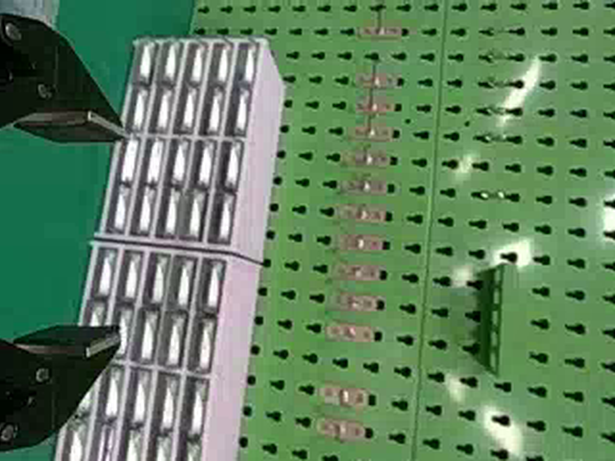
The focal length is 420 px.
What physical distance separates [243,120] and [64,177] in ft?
0.84

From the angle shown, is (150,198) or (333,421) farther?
(333,421)

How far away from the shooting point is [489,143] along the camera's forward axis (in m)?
0.71

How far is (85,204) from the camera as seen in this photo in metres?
0.59

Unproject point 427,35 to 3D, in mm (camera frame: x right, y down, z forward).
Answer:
(216, -352, 750)

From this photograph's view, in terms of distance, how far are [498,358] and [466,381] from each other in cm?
10.5

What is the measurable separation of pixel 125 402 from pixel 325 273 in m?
0.36

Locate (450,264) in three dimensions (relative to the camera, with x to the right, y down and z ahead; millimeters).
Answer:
(231, 54, 673)

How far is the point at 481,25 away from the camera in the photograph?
2.421ft

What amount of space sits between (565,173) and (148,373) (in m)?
0.70

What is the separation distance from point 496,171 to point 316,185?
30.1cm

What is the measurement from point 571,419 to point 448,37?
25.67 inches

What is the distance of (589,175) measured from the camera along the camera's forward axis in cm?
66.4

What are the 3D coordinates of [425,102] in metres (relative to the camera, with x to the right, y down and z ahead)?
(0.206, -0.223, 0.729)

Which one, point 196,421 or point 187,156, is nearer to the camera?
point 196,421

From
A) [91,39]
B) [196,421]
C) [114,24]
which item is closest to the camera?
[196,421]

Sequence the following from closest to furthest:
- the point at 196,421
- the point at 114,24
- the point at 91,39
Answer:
the point at 196,421, the point at 91,39, the point at 114,24

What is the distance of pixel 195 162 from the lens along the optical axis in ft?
1.99

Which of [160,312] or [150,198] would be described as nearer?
[160,312]

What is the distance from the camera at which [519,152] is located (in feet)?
2.26

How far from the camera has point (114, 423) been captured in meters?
0.55

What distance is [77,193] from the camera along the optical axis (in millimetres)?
573

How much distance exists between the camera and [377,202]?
0.71 metres
